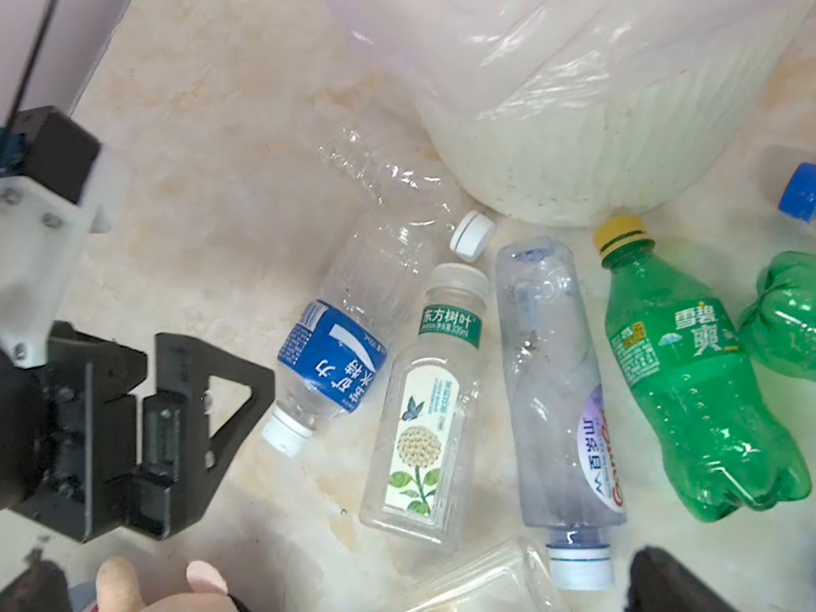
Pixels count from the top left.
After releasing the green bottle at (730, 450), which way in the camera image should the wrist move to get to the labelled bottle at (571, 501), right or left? left
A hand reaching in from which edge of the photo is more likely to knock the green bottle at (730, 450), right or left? right
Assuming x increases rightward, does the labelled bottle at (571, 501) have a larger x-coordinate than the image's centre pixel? yes
